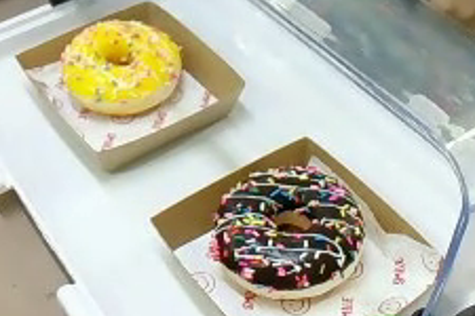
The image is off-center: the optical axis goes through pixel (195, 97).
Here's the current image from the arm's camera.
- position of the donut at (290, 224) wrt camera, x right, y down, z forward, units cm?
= (5.8, 7.7, 45.9)
